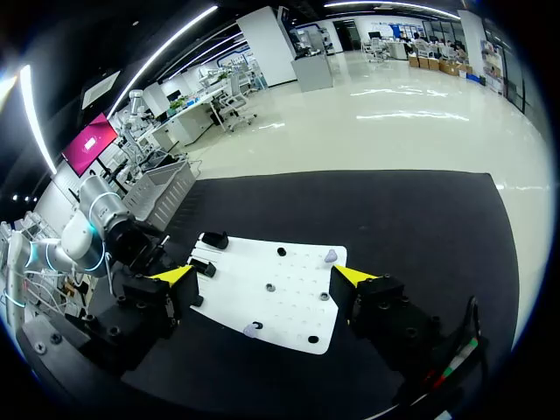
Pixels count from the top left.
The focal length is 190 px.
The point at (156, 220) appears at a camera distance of 0.443 metres.
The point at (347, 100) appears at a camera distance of 2.389 metres.
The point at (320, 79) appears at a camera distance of 2.932 metres.
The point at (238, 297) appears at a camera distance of 0.261 metres.
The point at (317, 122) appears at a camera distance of 2.178 metres.
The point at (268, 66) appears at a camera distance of 3.929 metres.
